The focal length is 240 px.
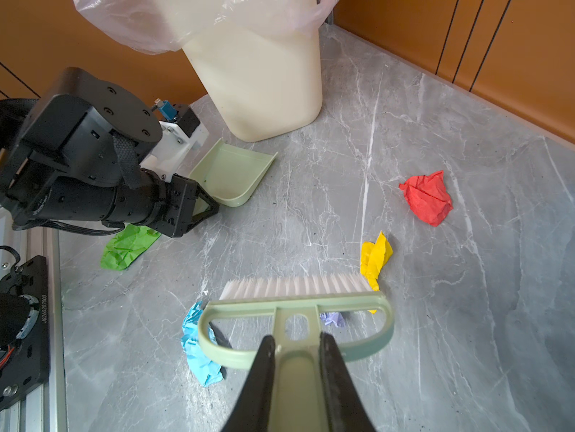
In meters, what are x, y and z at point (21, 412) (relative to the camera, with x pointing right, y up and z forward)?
(-0.327, -0.226, 0.320)

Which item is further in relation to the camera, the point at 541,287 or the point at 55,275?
the point at 55,275

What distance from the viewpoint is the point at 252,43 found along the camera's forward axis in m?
0.301

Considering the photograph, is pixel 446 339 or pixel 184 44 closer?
pixel 446 339

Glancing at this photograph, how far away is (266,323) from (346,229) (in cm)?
15.1

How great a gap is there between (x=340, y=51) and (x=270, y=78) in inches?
10.97

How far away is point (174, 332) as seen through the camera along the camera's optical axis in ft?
1.050

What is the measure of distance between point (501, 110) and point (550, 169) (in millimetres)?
114

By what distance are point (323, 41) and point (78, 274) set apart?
64.6 centimetres

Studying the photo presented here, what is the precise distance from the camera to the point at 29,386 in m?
0.323

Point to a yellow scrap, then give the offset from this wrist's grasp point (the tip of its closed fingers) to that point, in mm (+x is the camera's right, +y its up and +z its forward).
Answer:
(373, 257), offset (101, 1, 193)

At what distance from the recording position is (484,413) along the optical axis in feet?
0.711

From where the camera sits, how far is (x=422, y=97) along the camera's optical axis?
1.340 feet

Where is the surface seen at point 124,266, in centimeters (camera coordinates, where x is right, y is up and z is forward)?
(-24.6, -7.0, 38.1)

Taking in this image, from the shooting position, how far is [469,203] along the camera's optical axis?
0.306 metres

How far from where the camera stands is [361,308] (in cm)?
11.2

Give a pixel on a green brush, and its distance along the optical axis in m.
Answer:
(297,299), 0.109 m

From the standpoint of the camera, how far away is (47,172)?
19.3 centimetres

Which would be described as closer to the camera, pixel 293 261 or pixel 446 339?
pixel 446 339

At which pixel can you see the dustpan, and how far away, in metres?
(230, 175), 0.424 metres
